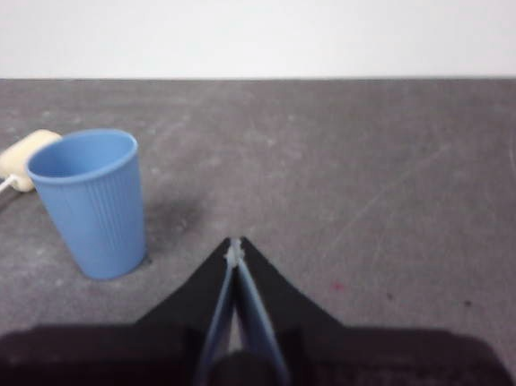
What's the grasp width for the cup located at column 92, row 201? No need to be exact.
0.07 m

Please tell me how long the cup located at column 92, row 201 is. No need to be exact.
0.12 m

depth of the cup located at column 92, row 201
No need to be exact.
0.26 m

